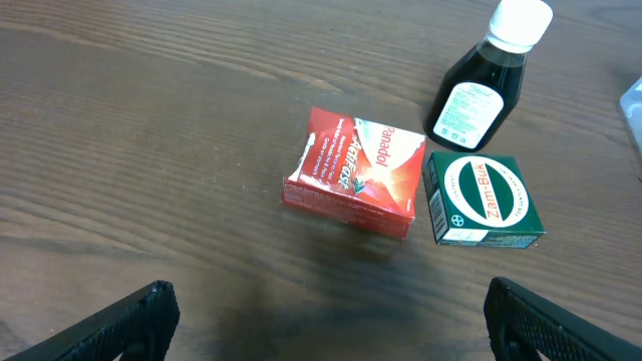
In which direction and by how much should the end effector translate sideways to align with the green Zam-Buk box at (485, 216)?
10.4 cm right.
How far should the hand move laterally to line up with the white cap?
11.6 cm right.
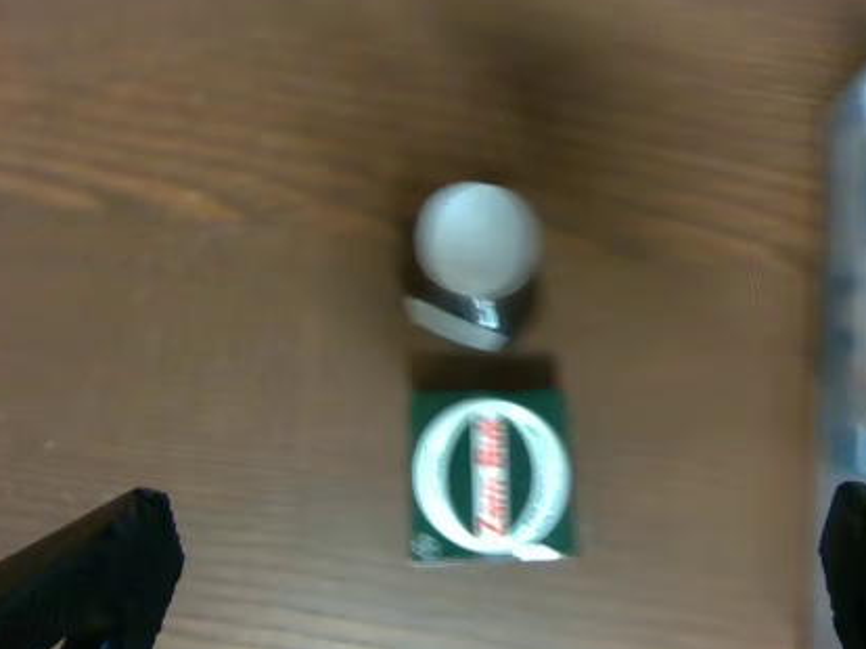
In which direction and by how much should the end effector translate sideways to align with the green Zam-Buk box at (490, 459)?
0.3 cm right.
